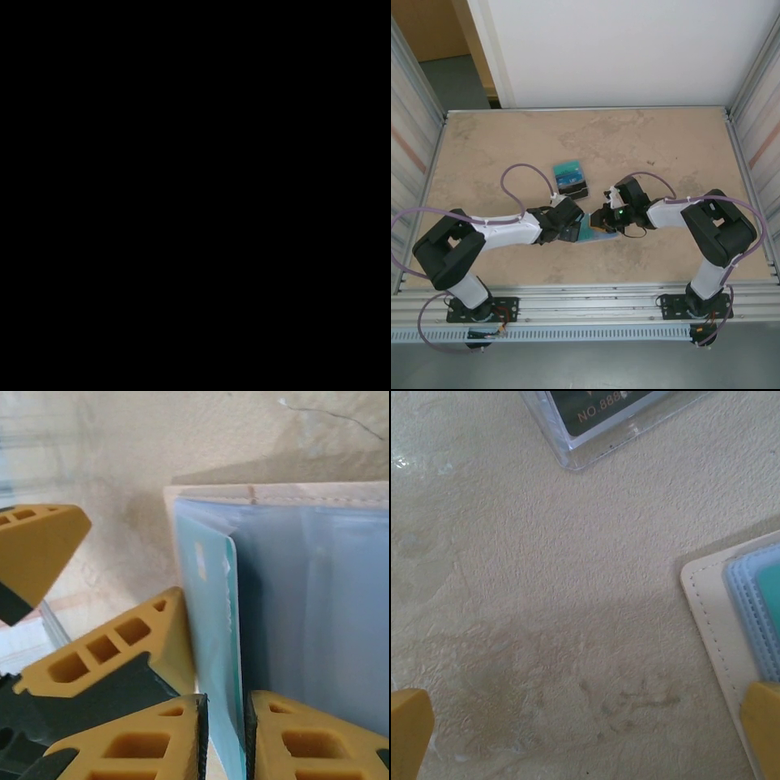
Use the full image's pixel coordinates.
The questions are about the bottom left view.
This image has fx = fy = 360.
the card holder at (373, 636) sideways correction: right by 0.031m
